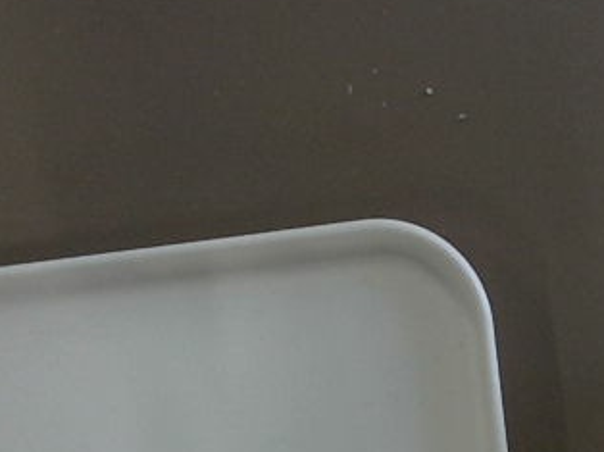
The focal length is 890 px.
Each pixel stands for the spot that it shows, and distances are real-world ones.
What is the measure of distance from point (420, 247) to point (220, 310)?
0.070 meters

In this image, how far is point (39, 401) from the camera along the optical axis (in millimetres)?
310

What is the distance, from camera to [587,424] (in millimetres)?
257

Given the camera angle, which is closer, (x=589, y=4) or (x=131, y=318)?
(x=589, y=4)

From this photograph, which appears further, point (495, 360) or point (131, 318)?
point (131, 318)

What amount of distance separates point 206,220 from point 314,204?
3.7 cm

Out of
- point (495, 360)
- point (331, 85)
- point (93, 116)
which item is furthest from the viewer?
point (93, 116)

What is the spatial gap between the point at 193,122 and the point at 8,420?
12.0cm

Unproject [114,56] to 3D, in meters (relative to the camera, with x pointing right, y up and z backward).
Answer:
(-0.061, 0.055, -0.306)

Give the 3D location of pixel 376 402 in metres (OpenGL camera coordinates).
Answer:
(0.023, -0.055, -0.275)

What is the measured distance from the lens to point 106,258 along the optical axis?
299 mm

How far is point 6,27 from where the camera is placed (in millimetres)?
317

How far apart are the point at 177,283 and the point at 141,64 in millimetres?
73

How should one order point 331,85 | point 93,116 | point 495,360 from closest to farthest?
point 495,360, point 331,85, point 93,116

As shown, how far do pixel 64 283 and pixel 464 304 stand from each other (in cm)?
13.4

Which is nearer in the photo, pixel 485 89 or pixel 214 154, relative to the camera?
pixel 485 89

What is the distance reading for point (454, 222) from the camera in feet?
0.888

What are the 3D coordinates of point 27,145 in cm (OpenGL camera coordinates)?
(-9.1, 2.7, -31.5)

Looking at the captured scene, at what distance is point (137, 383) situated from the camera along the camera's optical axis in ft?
0.983

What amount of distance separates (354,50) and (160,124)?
68mm

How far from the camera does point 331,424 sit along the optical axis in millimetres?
280

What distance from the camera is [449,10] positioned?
27.3 centimetres

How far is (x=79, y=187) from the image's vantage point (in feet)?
1.013
